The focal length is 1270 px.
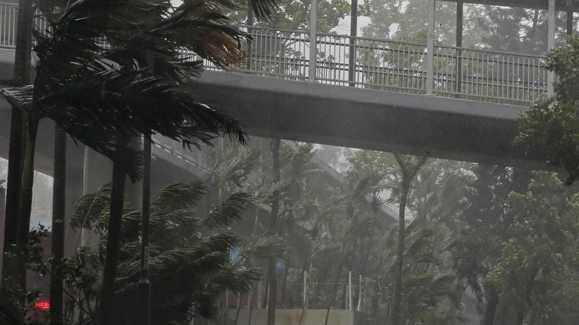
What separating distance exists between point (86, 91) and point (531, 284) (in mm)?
28726

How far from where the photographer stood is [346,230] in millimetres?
49935

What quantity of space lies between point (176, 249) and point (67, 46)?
9.81 meters

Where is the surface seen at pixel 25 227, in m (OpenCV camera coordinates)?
(-3.53, 0.88, 17.02)

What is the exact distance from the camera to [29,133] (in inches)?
650

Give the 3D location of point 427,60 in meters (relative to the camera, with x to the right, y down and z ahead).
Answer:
(2.68, -1.98, 24.66)

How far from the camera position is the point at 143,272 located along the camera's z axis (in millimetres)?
17899

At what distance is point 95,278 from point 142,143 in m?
8.09

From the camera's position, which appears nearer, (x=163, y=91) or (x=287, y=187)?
(x=163, y=91)

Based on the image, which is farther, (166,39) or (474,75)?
(474,75)

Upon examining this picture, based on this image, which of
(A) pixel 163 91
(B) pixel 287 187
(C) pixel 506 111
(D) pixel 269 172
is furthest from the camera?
(D) pixel 269 172

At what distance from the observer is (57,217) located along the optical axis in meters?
18.8

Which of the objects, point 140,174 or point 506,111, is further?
point 506,111

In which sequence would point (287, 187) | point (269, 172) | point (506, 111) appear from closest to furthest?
1. point (506, 111)
2. point (287, 187)
3. point (269, 172)

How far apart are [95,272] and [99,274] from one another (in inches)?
100

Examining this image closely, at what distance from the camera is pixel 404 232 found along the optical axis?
46.2 m

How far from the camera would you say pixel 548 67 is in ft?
68.1

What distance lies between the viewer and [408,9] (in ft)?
226

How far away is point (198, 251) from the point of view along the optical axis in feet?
80.0

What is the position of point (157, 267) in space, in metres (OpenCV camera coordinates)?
(-2.47, 1.97, 23.79)

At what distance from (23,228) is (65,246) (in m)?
27.8

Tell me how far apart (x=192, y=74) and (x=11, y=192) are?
383cm

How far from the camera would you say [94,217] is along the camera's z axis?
78.9 ft
